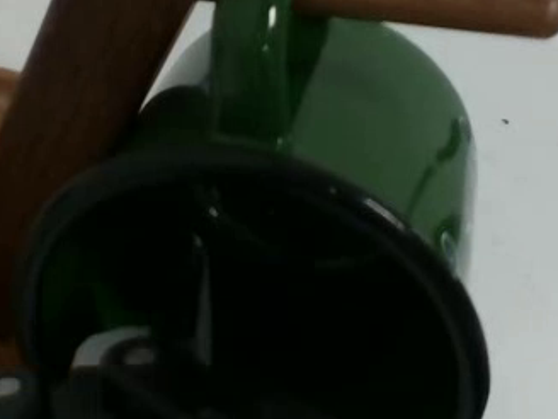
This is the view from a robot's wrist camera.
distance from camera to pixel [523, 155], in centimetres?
45.9cm
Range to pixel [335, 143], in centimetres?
18.2cm
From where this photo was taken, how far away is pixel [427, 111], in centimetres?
20.9cm
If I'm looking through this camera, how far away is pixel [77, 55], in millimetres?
189mm
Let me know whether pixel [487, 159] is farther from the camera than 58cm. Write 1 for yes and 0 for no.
0
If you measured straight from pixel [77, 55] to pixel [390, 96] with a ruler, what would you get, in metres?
0.061m
